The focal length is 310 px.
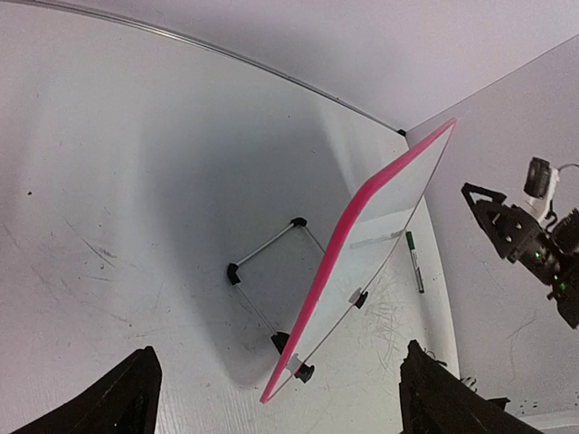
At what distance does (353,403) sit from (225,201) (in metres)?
0.359

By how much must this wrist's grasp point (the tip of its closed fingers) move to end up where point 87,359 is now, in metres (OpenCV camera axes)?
(-0.186, 0.089, 0.137)

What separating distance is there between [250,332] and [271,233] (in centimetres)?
13.8

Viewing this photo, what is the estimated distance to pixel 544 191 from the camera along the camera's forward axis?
314 millimetres

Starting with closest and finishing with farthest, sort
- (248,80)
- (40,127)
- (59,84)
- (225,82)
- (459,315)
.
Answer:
1. (40,127)
2. (59,84)
3. (225,82)
4. (248,80)
5. (459,315)

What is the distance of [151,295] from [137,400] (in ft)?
0.782

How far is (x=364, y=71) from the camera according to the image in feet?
2.067

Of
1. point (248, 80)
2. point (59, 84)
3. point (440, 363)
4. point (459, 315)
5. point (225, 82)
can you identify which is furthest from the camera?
point (459, 315)

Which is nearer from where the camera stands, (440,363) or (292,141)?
(292,141)

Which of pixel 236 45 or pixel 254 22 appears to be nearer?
pixel 254 22

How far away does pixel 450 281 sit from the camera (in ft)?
2.375

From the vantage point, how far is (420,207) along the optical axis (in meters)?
0.756

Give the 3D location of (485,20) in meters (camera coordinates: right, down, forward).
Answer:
(0.437, -0.410, 0.472)

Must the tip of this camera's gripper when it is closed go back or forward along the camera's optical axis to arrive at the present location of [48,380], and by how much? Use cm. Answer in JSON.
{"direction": "forward", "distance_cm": 10.5}

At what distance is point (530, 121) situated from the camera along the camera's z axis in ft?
1.927

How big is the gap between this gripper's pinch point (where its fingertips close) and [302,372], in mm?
299

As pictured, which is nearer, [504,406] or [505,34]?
[504,406]

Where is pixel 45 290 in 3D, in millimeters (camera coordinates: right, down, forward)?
(-225, 76, 228)

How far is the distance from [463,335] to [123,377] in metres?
0.842

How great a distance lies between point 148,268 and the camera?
30.3 centimetres

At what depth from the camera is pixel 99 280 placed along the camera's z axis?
266mm

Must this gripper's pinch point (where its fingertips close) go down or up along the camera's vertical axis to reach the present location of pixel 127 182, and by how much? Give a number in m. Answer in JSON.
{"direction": "up", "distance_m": 0.085}

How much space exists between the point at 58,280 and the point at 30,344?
7.0cm

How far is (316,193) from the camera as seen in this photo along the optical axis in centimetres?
51.0

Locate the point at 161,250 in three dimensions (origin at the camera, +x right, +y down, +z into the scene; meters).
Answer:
(-0.132, 0.042, 0.319)

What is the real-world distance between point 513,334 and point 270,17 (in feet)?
2.902

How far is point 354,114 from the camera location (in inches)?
27.56
